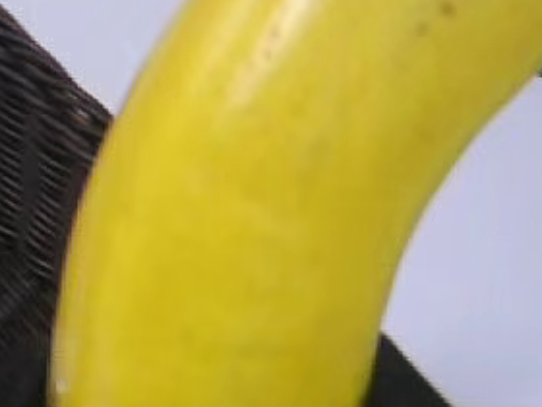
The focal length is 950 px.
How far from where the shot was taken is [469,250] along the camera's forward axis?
0.343m

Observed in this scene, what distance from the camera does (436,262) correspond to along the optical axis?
1.118ft

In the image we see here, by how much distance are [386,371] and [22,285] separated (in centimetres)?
26.3

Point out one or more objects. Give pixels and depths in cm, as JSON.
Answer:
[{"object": "banana", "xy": [266, 274], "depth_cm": 8.3}]

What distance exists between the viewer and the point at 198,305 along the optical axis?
3.25 inches

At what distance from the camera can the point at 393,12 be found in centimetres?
8.2

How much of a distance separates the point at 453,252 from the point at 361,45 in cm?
26.9

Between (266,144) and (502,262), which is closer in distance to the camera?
(266,144)

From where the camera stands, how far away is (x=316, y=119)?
0.267ft

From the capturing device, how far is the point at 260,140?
0.081 m

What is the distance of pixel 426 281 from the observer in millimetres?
338

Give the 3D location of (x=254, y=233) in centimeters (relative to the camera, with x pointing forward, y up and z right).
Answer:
(8.2, -0.3, -0.1)

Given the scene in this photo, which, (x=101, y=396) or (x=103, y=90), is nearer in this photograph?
(x=101, y=396)

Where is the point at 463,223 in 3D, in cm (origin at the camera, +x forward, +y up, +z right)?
(34.7, -0.7, 6.9)

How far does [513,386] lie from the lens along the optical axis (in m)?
0.323
